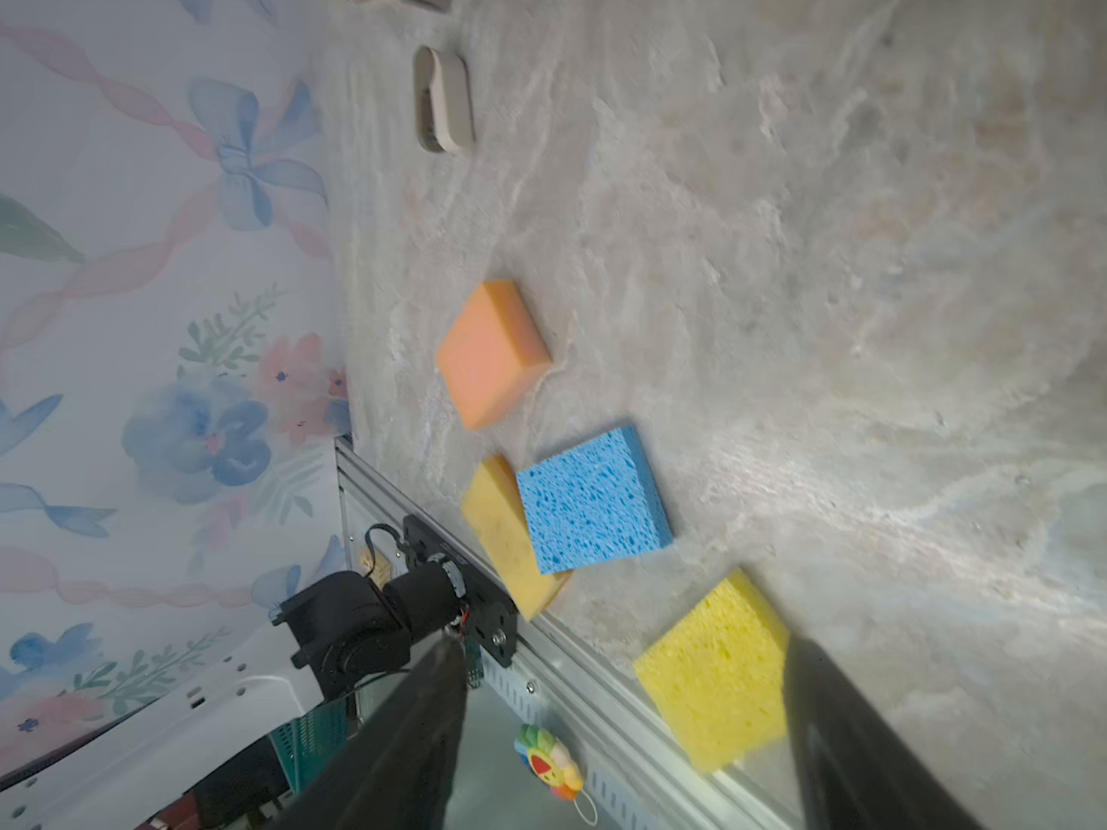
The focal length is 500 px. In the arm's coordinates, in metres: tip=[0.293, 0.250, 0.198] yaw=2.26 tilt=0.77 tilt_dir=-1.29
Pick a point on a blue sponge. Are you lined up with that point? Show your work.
Blue sponge: pixel (589, 493)
Spot straight below the gripper: (884, 436)
Gap right in the picture ≈ -0.179 m
Gap up in the picture ≈ -0.071 m
Picture right, in the arm's axes = (cos(yaw), sin(yaw)) = (cos(2.26), sin(2.26)) = (-0.636, 0.772)
Picture up, in the arm's axes = (-sin(yaw), cos(yaw)) = (-0.772, -0.636)
Move = gap right × picture right + gap up × picture up = -0.179 × (-0.636, 0.772) + (-0.071) × (-0.772, -0.636) = (0.169, -0.093) m
Target = tip + move = (0.293, 0.250) + (0.169, -0.093) = (0.462, 0.157) m
Distance to move = √(0.169² + (-0.093)²) = 0.193 m
Lined up (within 0.02 m)? 0.193 ≥ 0.02, so no
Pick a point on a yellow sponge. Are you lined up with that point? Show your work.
Yellow sponge: pixel (709, 671)
Spot straight below the gripper: (884, 436)
Gap right in the picture ≈ -0.083 m
Gap up in the picture ≈ -0.153 m
Picture right, in the arm's axes = (cos(yaw), sin(yaw)) = (cos(2.26), sin(2.26)) = (-0.636, 0.772)
Picture up, in the arm's axes = (-sin(yaw), cos(yaw)) = (-0.772, -0.636)
Move = gap right × picture right + gap up × picture up = -0.083 × (-0.636, 0.772) + (-0.153) × (-0.772, -0.636) = (0.171, 0.033) m
Target = tip + move = (0.293, 0.250) + (0.171, 0.033) = (0.464, 0.283) m
Distance to move = √(0.171² + 0.033²) = 0.174 m
Lined up (within 0.02 m)? 0.174 ≥ 0.02, so no
